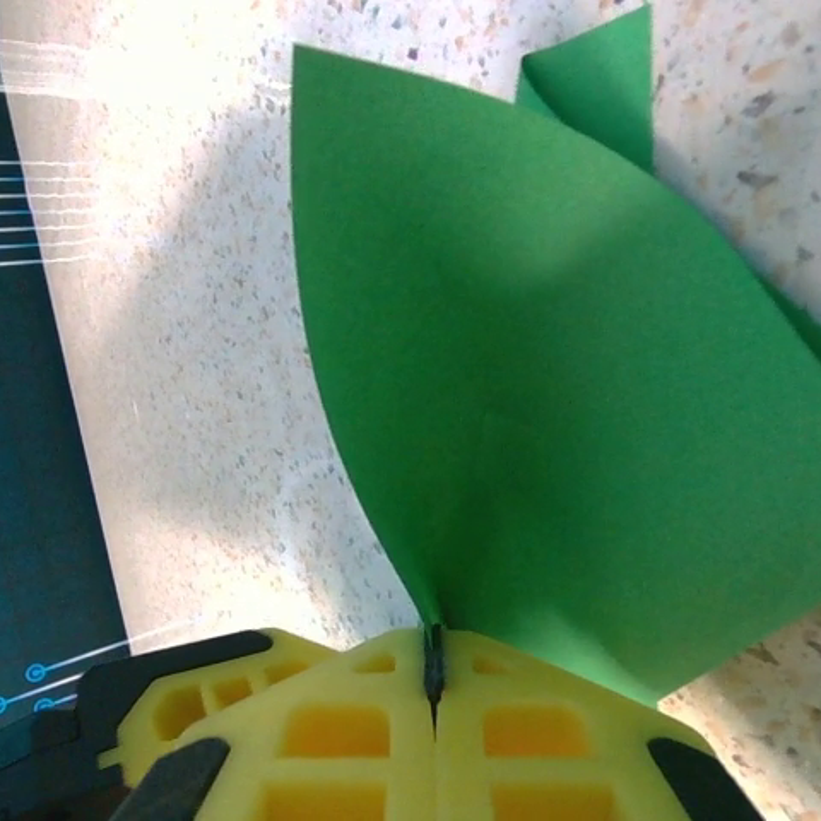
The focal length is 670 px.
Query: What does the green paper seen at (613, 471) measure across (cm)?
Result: 6.0 centimetres.
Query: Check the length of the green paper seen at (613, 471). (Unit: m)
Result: 0.088 metres.
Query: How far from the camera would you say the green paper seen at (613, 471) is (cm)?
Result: 8.6 centimetres.
